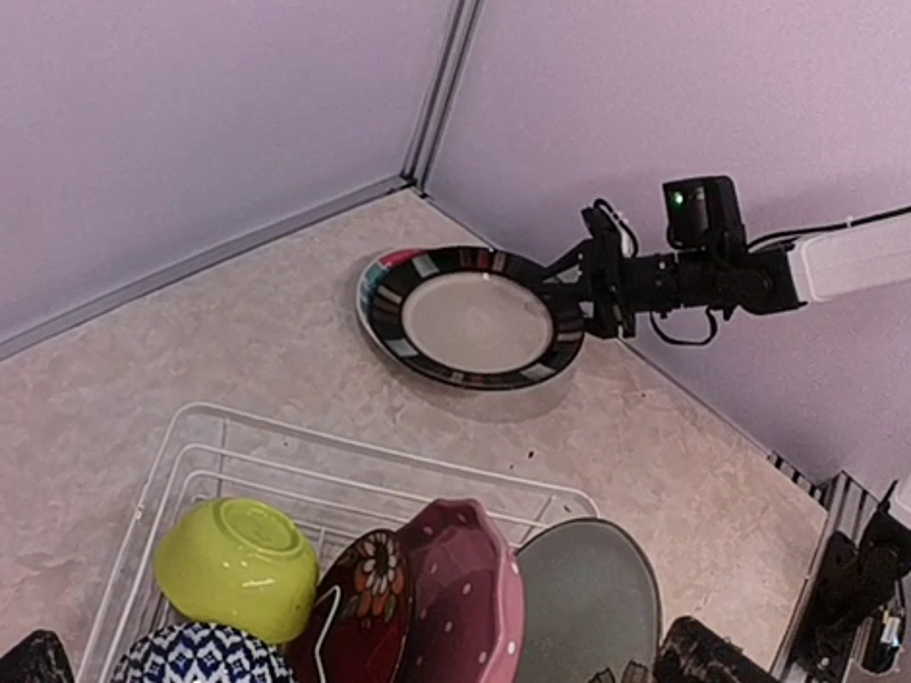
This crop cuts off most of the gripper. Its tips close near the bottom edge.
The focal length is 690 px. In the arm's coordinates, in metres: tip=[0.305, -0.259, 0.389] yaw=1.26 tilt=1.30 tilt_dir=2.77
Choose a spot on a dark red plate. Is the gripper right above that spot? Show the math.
Dark red plate: at (362, 633)
Going straight down, the gripper lands: below the picture
Offset right in the picture ≈ 0.061 m
Offset up in the picture ≈ 0.121 m
Picture right, in the arm's axes = (cos(yaw), sin(yaw)) = (cos(1.26), sin(1.26)) = (0.306, 0.952)
Picture up, in the arm's axes = (-sin(yaw), cos(yaw)) = (-0.952, 0.306)
Move = offset right * picture right + offset up * picture up = 0.061 * (0.306, 0.952) + 0.121 * (-0.952, 0.306) = (-0.097, 0.095) m
Target = tip + move = (0.305, -0.259) + (-0.097, 0.095) = (0.208, -0.164) m
Length of the move = sqrt((-0.097)^2 + 0.095^2) = 0.136 m
Lined up (within 0.02 m)? 0.136 >= 0.02, so no
